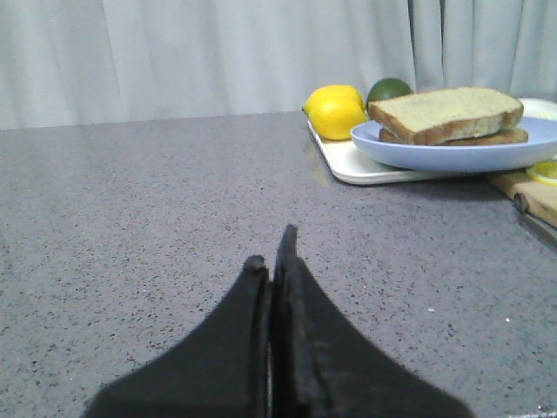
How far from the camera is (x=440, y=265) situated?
31.2 centimetres

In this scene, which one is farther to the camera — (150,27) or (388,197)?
(150,27)

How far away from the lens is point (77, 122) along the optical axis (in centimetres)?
75.5

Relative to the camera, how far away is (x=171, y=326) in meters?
0.266

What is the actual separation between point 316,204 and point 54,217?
10.14 inches

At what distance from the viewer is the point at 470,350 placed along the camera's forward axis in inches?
9.28

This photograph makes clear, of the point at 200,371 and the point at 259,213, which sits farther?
the point at 259,213

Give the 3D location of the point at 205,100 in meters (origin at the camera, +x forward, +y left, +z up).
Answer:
(0.759, 0.130, 0.158)

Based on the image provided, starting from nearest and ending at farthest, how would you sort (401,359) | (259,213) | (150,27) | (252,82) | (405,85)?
(401,359) → (259,213) → (405,85) → (150,27) → (252,82)

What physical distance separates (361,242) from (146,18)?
0.548 meters

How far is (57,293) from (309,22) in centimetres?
58.4

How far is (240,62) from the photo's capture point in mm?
738

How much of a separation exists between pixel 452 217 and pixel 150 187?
0.317m

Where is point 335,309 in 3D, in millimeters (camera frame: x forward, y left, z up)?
(85, -11, -24)

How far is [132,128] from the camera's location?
0.723 meters

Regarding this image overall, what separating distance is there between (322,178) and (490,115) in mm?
180

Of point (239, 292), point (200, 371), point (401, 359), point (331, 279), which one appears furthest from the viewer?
point (331, 279)

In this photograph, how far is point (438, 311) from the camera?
26.6cm

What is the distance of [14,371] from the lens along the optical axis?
239mm

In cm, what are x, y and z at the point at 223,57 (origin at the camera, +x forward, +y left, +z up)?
(73.2, 9.6, 22.5)

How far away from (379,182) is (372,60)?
38.7 cm

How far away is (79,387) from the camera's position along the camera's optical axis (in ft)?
0.744

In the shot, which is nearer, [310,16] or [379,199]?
[379,199]
